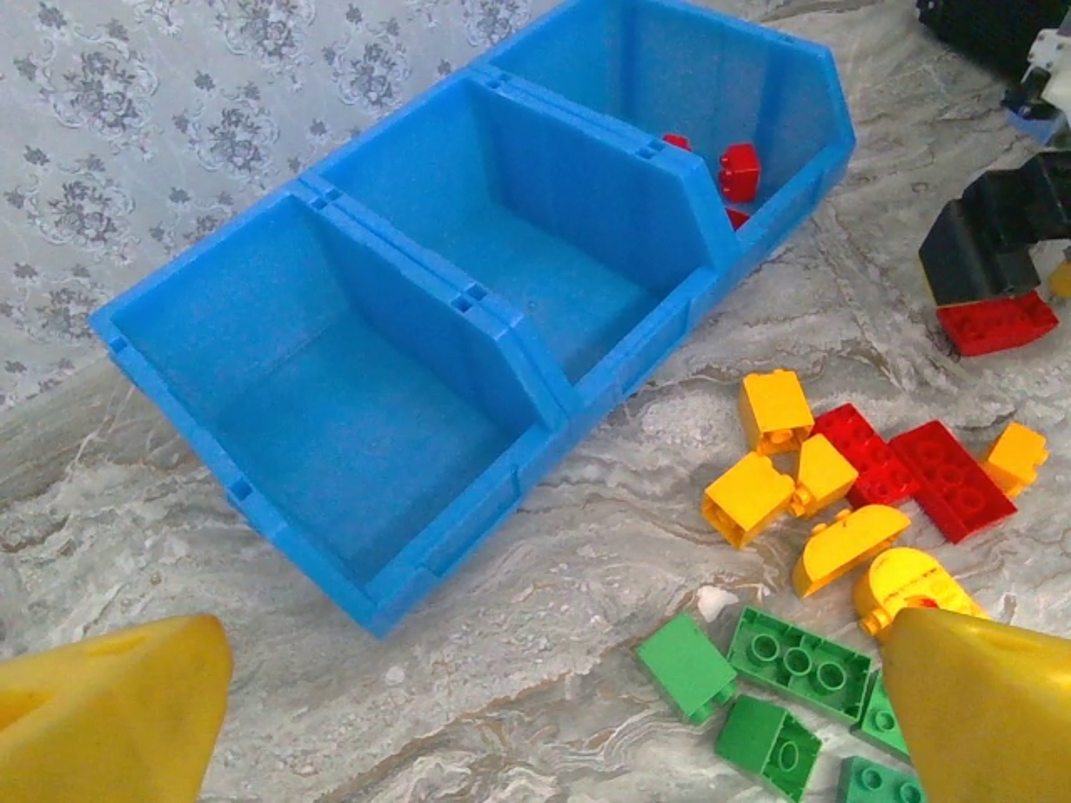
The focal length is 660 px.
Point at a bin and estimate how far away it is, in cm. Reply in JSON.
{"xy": [527, 377], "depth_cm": 34.6}
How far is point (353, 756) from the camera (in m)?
0.338
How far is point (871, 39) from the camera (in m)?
0.627
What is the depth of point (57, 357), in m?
0.513
